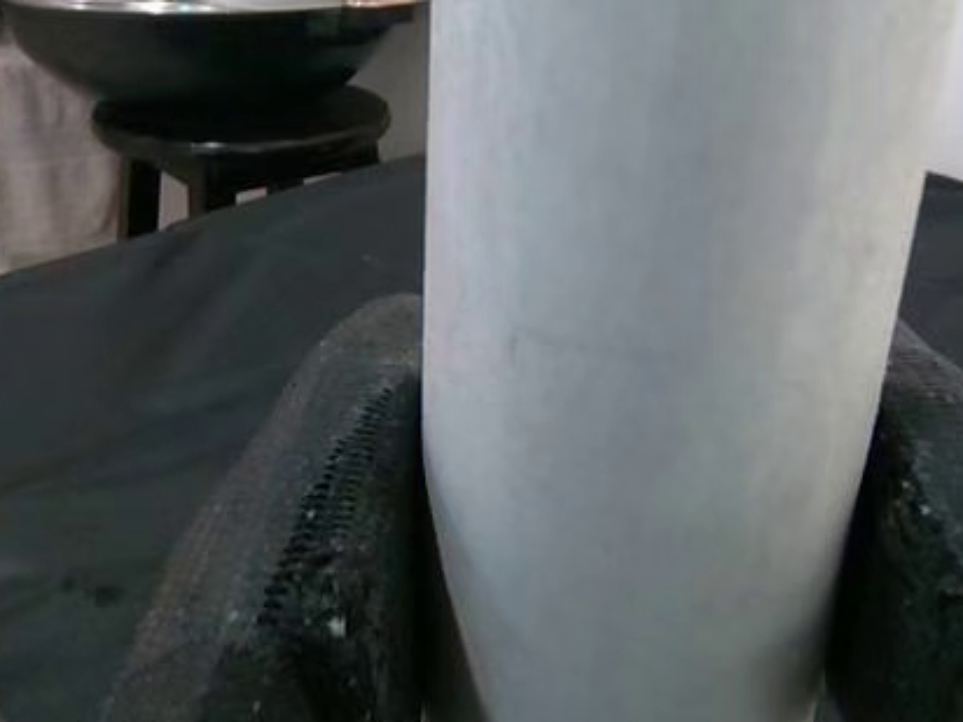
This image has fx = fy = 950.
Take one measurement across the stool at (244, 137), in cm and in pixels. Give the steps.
Real span: about 22.2 cm
Edges: (125, 167), (383, 103)
Apparent span = sqrt((383 - 125)^2 + (167 - 103)^2) = 266 px
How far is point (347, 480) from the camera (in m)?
0.064
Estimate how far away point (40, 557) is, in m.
0.262
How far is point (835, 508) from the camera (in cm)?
6.5
